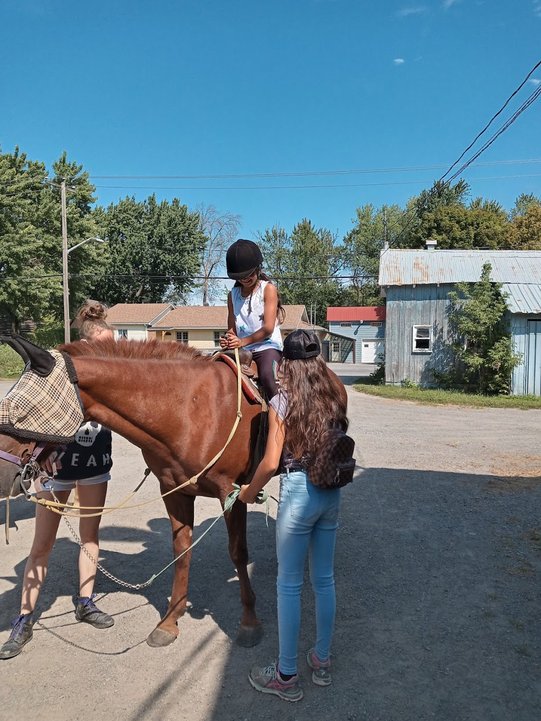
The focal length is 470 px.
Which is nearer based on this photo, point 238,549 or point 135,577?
point 238,549

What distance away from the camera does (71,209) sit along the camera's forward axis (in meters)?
31.6

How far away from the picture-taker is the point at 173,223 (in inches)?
1617

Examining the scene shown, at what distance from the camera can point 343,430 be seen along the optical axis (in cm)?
250

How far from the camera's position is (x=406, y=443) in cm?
866

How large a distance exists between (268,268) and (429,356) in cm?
3516

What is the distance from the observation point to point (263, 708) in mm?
2432

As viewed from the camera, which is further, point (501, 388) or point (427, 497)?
point (501, 388)

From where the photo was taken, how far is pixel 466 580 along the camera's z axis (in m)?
3.68

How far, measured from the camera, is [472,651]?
2852mm

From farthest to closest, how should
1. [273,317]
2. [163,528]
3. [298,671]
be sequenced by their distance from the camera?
1. [163,528]
2. [273,317]
3. [298,671]

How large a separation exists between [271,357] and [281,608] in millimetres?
1569

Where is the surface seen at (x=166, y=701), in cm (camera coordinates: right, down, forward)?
(-55, 181, 248)

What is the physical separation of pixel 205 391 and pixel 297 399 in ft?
2.48

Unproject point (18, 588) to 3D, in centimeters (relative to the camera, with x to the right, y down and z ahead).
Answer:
(-196, 177, 362)

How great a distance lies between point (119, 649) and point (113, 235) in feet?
136

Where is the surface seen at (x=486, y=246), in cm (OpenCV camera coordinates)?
(1689, -893, 3647)

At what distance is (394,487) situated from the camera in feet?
19.7

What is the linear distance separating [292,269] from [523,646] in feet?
166

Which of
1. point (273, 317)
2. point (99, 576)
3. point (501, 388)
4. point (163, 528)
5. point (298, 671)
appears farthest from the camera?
point (501, 388)

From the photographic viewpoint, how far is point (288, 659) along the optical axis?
8.14ft

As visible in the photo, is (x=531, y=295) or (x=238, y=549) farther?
(x=531, y=295)

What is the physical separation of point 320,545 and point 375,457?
17.8 feet
